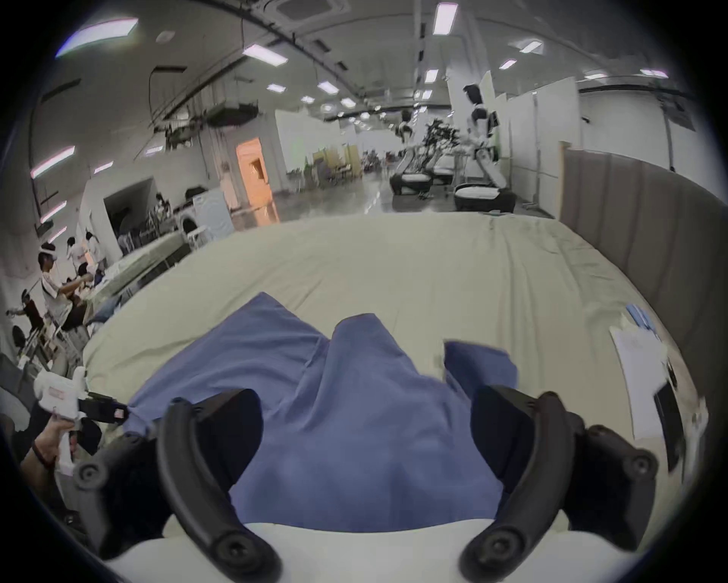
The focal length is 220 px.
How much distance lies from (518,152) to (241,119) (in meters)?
7.804

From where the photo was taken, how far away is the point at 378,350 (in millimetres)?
302

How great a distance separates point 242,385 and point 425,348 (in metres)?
0.276

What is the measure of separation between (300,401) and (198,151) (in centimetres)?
897.7

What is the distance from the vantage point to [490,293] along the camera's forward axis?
0.377 m

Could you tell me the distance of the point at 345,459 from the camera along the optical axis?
0.184 metres

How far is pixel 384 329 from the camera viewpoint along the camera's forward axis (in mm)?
336

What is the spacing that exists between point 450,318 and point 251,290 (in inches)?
18.52

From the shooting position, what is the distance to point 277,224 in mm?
1096

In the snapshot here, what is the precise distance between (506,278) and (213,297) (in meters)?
0.753

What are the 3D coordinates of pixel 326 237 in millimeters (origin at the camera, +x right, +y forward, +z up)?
(-138, 771, 201)

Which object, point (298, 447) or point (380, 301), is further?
point (380, 301)

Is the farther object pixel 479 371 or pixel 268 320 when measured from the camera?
pixel 268 320

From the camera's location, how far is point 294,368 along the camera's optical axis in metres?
0.292

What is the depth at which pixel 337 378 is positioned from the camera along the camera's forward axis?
273 mm

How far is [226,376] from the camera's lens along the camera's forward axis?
281 millimetres

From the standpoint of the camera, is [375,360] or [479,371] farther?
[375,360]

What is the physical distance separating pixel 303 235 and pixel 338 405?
0.723 meters

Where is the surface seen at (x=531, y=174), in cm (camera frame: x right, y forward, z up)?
(251.5, 228.6, 176.4)

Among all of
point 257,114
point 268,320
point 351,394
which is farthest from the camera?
point 257,114

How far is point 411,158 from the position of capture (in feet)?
10.713

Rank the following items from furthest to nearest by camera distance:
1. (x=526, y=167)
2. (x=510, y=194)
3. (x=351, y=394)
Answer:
(x=526, y=167), (x=510, y=194), (x=351, y=394)

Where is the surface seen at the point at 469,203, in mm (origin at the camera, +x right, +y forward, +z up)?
(1151, 2047, 963)
